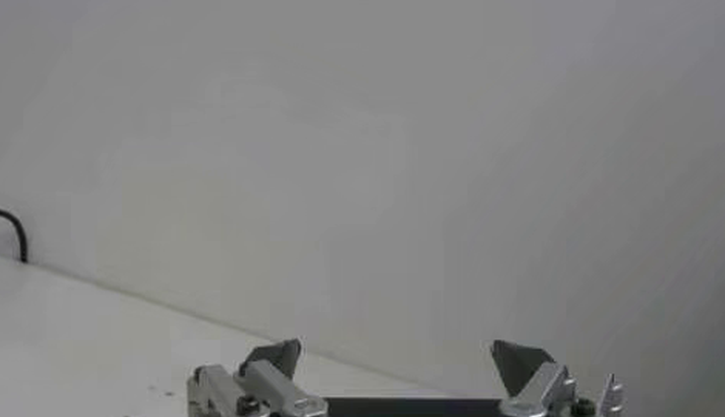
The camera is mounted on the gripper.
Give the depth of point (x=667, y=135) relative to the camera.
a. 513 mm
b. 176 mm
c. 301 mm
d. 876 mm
a. 513 mm
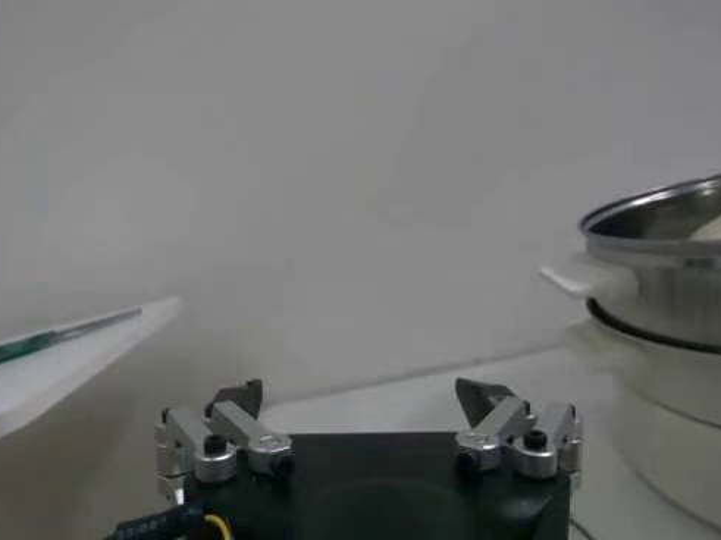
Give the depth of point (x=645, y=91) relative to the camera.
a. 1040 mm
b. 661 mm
b. 661 mm
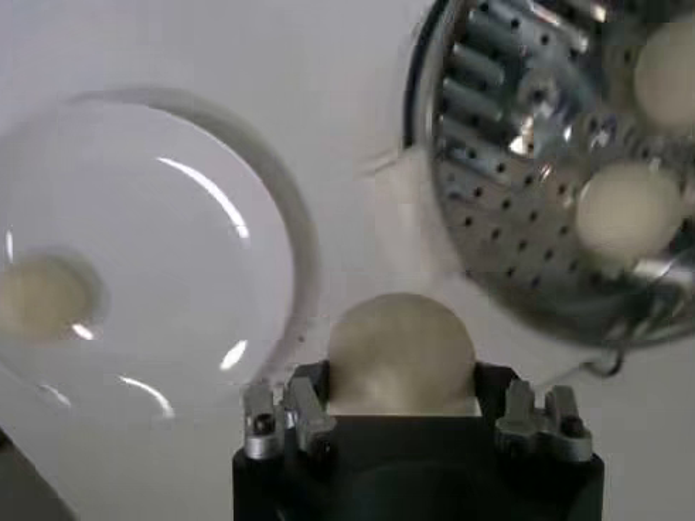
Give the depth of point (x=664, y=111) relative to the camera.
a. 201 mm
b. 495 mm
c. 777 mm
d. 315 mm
d. 315 mm
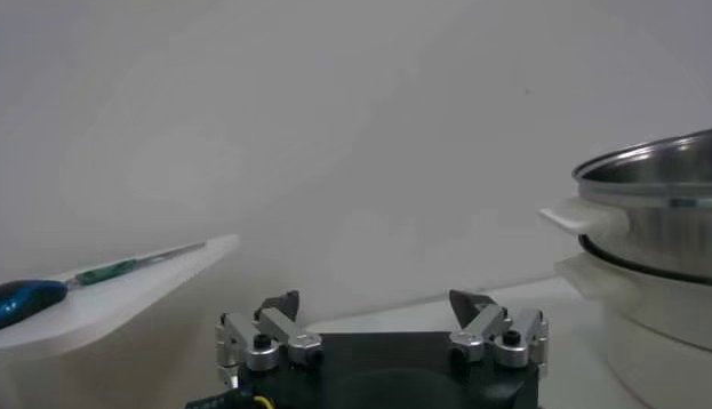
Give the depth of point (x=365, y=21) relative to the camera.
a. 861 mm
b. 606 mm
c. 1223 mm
b. 606 mm
